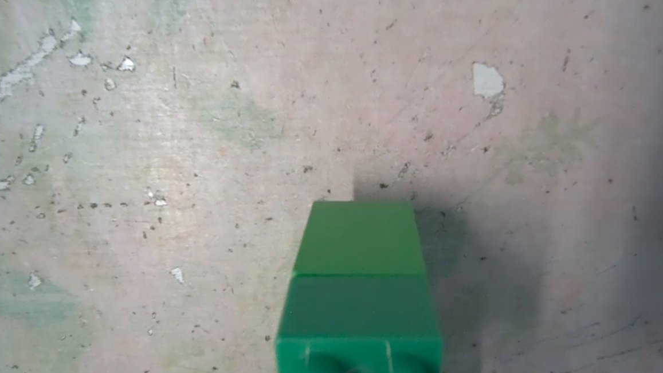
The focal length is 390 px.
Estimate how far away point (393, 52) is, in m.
0.130
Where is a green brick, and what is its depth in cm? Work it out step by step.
Location: (357, 341)
Endpoints: (277, 362), (440, 362)
Apparent size = 440 - 277 = 163 px
Actual size ~ 3.2 cm
Distance = focal length * actual size / apparent size = 390 * 3.2 / 163 = 7.7 cm
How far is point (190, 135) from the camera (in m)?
0.142
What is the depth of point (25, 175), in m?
0.150
